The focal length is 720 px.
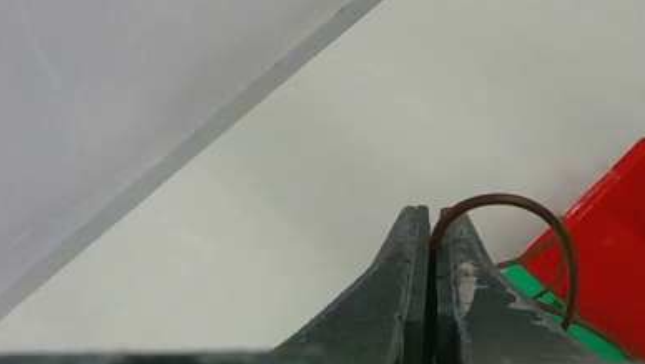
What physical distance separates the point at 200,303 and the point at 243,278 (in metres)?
0.033

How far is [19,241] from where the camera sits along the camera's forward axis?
1.828ft

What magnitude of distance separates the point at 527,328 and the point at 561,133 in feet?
1.563

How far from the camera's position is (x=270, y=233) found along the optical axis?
0.540 metres

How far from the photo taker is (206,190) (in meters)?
0.571

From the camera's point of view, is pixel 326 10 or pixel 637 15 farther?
pixel 326 10

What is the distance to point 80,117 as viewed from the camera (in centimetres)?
52.8

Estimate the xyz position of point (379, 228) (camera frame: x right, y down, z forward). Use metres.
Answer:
(0.043, 0.033, 0.523)

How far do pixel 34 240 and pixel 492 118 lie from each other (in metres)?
0.350

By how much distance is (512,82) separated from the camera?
22.12 inches

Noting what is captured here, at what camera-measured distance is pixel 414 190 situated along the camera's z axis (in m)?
0.532

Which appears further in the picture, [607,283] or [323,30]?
[323,30]

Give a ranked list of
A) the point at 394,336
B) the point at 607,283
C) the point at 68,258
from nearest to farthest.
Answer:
1. the point at 394,336
2. the point at 607,283
3. the point at 68,258

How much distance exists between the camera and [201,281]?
533 mm

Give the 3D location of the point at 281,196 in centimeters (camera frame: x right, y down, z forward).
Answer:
(-2.8, 1.1, 55.4)

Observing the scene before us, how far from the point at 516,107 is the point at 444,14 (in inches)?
4.60

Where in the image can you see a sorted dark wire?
[502, 198]

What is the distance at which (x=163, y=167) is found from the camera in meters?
0.591
